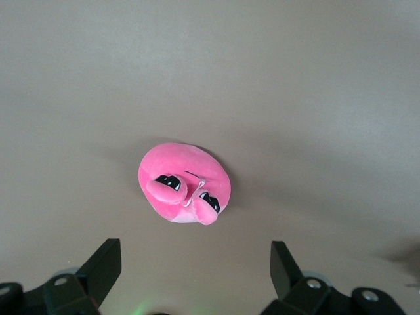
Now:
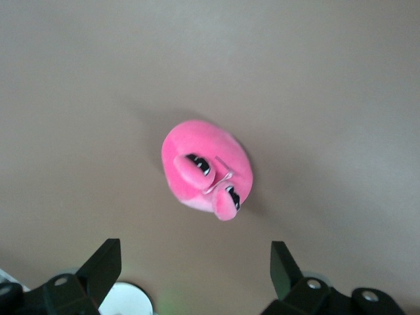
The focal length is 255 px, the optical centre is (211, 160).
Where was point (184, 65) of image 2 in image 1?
[134, 99]
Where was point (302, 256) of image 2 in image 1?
[302, 232]
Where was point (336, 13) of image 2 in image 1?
[248, 11]
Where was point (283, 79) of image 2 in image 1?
[224, 81]
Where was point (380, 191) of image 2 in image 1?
[347, 150]
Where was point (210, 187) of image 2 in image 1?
[188, 199]
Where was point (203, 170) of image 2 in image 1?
[173, 187]
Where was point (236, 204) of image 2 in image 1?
[215, 206]
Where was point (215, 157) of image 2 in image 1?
[184, 171]
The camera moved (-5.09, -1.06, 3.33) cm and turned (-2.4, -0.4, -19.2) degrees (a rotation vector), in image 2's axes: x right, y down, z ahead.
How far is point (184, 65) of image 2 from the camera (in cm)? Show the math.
In image 1: (134, 99)
Lens distortion: small
With the camera's turn undone = (134, 99) rotated by (2.4, 0.4, 19.2) degrees = (161, 66)
Parallax in x = 161 - 184 = -23 px
Pixels from centre = 161 - 211 = -50 px
Depth = (focal length * move right - pixels from centre * move ahead) / parallax = (255 * (-5.09) - (-50) * 3.33) / (-23) = (-1297.95 - (-166.5)) / (-23) = -1131.45 / (-23) = 49.2 cm
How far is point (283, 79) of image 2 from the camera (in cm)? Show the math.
In image 1: (224, 81)
Lens distortion: small
With the camera's turn undone = (224, 81) rotated by (2.4, 0.4, 19.2) degrees = (253, 78)
Parallax in x = 253 - 283 = -30 px
Pixels from centre = 253 - 211 = 42 px
Depth = (focal length * move right - pixels from centre * move ahead) / parallax = (255 * (-5.09) - 42 * 3.33) / (-30) = (-1297.95 - 139.86) / (-30) = -1437.81 / (-30) = 47.9 cm
